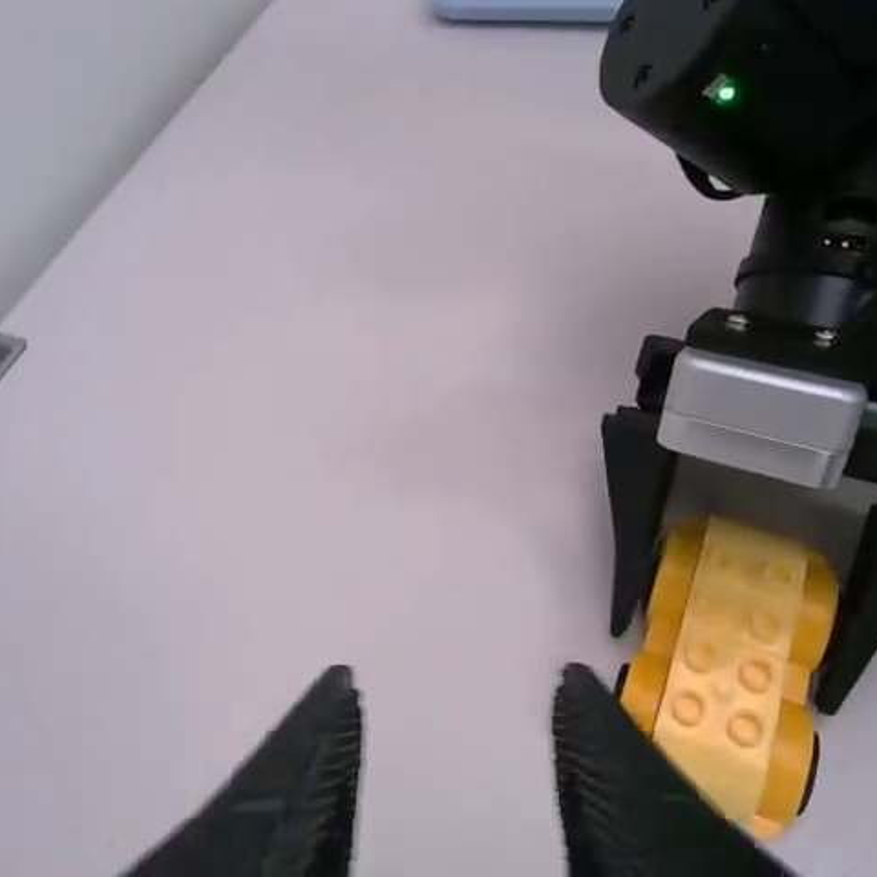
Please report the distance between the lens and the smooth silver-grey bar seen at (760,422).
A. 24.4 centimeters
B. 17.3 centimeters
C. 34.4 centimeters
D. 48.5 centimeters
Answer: B
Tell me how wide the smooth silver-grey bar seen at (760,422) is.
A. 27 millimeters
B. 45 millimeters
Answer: A
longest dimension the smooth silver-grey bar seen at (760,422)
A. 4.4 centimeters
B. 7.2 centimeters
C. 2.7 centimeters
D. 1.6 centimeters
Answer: A
